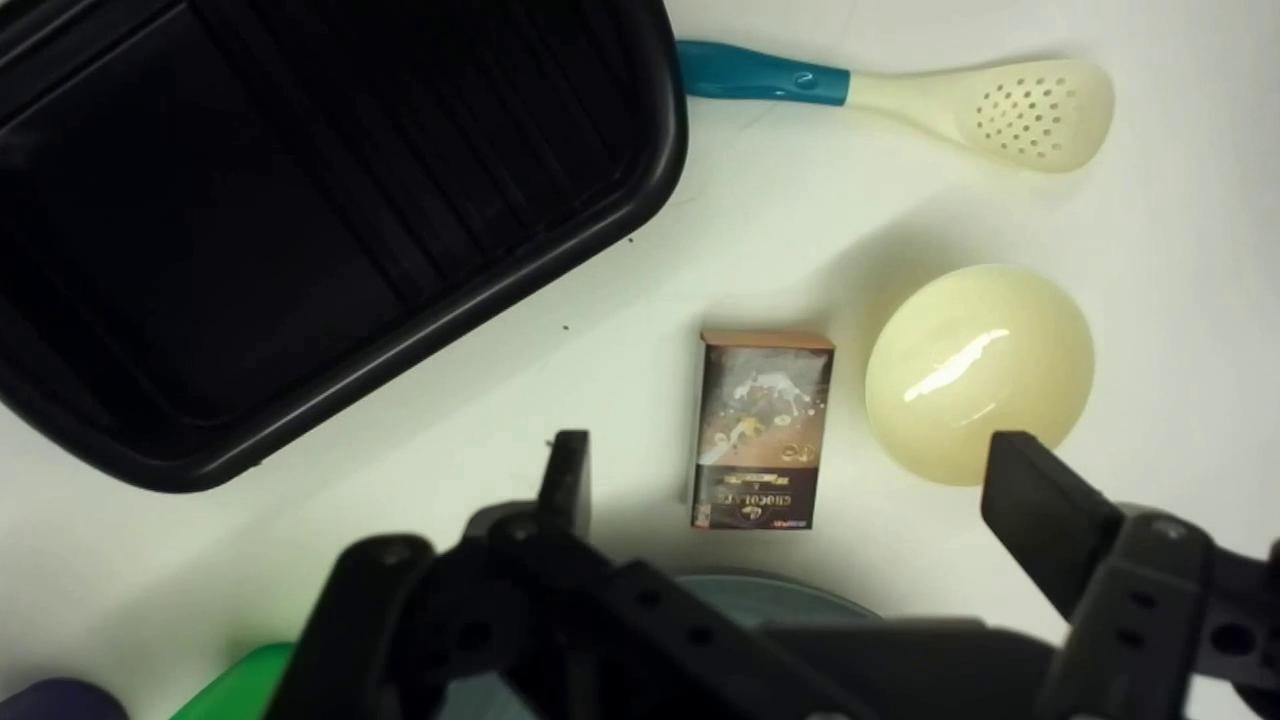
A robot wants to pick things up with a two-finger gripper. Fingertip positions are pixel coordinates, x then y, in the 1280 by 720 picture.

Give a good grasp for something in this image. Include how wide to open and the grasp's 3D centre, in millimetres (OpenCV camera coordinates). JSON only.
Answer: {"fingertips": [[869, 449], [1016, 260]], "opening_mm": 90, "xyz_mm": [116, -2, 284]}

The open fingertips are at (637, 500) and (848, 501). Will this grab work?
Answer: Yes

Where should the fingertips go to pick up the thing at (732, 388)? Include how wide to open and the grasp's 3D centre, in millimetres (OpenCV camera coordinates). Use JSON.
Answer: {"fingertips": [[667, 423], [830, 441]], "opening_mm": 65, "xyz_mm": [42, 28, 288]}

